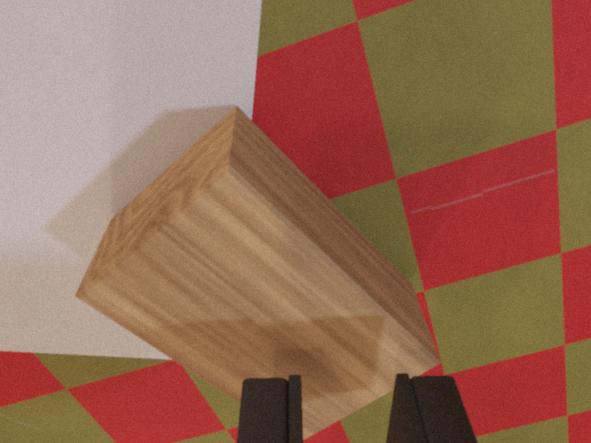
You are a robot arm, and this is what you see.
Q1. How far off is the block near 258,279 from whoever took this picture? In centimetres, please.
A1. The camera is 9.4 centimetres from the block near 258,279.

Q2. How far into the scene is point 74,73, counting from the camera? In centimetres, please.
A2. It's roughly 10.0 centimetres from the lens.

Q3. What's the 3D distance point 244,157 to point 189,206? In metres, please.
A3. 0.013 metres or so.

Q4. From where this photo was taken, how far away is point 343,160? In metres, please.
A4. The depth is 0.113 metres.

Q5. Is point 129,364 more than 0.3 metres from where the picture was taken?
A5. No.

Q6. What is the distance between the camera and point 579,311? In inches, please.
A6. About 5.6 inches from the camera.

